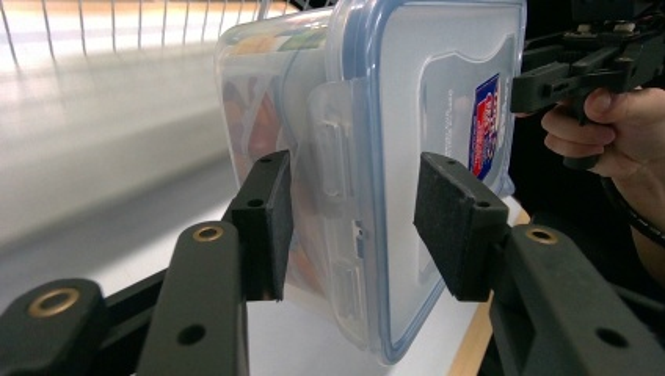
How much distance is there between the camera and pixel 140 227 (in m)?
0.25

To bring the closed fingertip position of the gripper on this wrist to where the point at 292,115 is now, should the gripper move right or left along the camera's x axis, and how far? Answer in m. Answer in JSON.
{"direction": "left", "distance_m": 0.025}

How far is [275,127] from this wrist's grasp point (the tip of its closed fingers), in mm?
50

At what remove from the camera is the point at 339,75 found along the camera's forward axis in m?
0.10

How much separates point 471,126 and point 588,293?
157 mm

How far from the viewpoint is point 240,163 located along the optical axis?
166 millimetres

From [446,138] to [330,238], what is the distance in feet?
0.29

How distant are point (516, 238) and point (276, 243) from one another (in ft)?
0.18

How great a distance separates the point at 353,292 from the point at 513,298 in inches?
2.87

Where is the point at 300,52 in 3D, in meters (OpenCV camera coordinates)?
(-0.011, -0.045, 0.114)

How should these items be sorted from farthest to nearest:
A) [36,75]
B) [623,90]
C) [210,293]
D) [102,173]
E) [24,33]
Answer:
[24,33] > [36,75] > [102,173] > [623,90] > [210,293]

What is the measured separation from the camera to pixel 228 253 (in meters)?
0.07

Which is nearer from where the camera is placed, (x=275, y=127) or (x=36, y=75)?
(x=275, y=127)

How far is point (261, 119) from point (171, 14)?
0.38 metres

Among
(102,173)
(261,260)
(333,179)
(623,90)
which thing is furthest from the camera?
(102,173)

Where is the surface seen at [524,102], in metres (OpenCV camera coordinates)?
(0.120, -0.054, 0.211)

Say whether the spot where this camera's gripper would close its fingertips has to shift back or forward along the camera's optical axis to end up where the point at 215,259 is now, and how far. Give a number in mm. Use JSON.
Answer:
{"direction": "back", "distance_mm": 43}

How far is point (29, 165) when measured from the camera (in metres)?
0.23

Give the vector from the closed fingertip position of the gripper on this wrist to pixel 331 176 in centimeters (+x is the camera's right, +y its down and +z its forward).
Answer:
(-1.0, -0.6, 0.8)

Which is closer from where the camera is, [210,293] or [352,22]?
[210,293]

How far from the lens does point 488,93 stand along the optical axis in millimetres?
213

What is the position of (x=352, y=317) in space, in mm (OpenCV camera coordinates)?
(8, 55, 144)

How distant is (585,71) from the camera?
8.16 inches

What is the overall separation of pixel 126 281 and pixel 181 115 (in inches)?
6.22

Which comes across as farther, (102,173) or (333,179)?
(102,173)

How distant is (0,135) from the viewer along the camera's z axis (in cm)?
23.1

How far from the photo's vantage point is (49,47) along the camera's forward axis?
302 mm
